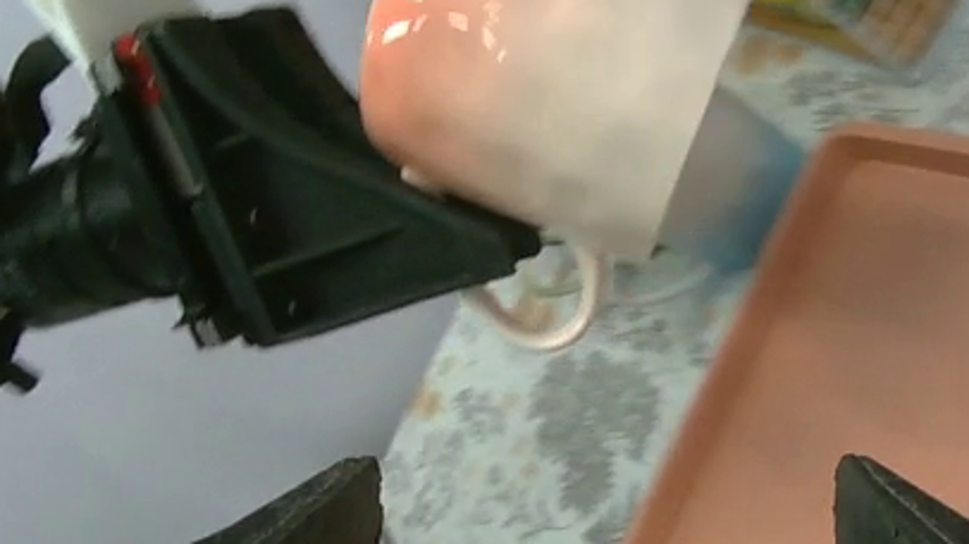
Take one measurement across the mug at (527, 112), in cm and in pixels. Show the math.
Real size ≈ 8.6 cm
Edges: (364, 50), (681, 171)
Size in pixels = √((681 - 364)² + (171 - 50)²) = 339 px
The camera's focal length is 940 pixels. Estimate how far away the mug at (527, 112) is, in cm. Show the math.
Distance = focal length × real size / size in pixels = 940 × 8.6 / 339 = 23.8 cm
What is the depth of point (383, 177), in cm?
27.3
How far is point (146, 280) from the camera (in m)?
0.307
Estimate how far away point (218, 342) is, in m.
0.282
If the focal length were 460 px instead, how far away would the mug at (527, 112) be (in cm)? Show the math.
Distance = focal length × real size / size in pixels = 460 × 8.6 / 339 = 11.7 cm
